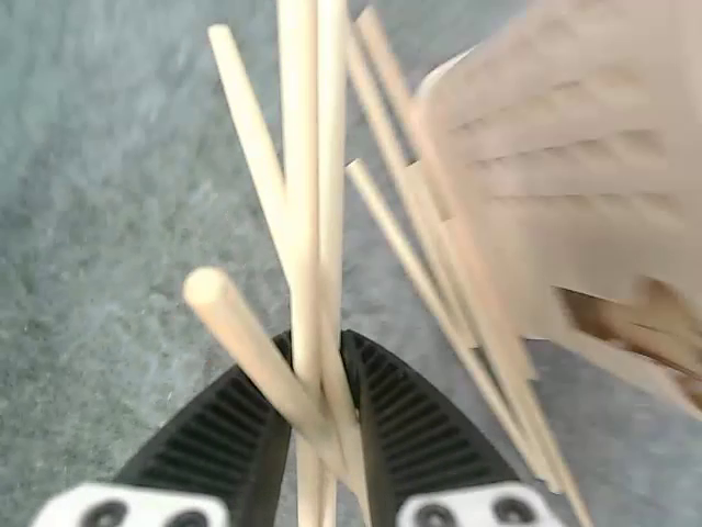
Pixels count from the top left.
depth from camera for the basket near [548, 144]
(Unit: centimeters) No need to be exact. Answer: 14 centimeters
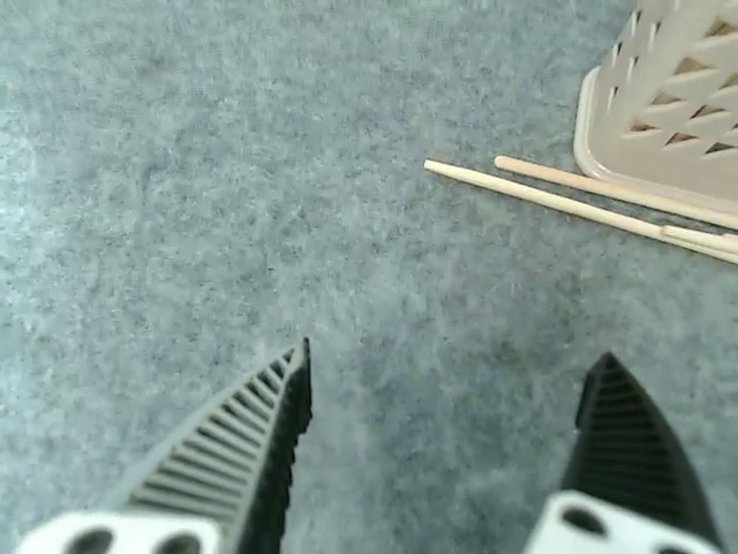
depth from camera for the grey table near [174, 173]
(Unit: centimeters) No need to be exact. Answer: 20 centimeters
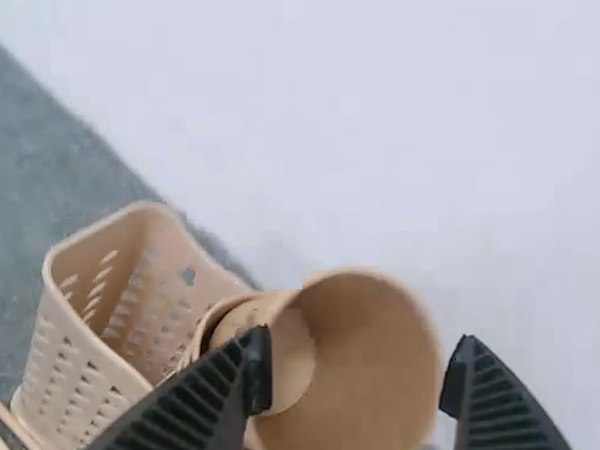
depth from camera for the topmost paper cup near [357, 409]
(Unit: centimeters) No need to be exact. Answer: 21 centimeters
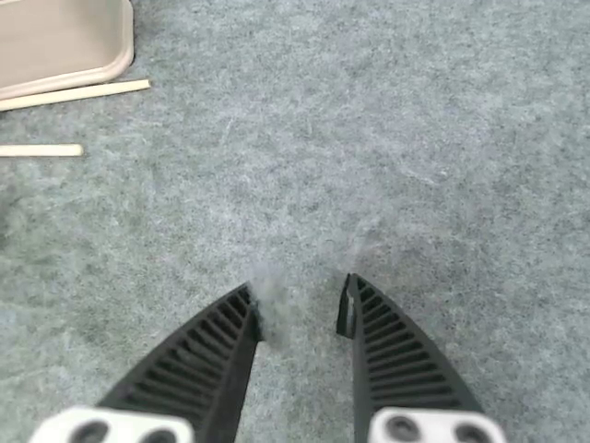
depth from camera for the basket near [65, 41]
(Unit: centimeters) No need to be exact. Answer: 22 centimeters
